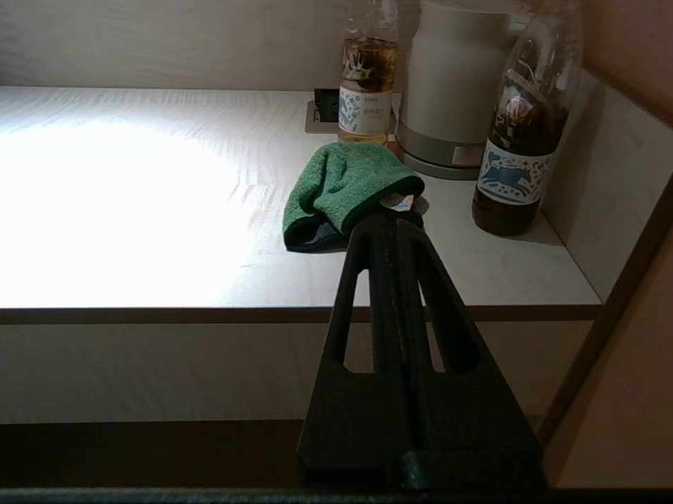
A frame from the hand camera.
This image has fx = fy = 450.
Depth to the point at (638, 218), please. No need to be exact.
34 centimetres

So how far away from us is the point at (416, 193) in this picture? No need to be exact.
48 centimetres

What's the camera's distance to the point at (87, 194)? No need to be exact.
51 centimetres

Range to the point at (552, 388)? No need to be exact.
45 centimetres

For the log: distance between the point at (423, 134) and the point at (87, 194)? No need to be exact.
38 centimetres

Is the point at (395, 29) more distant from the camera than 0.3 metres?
Yes

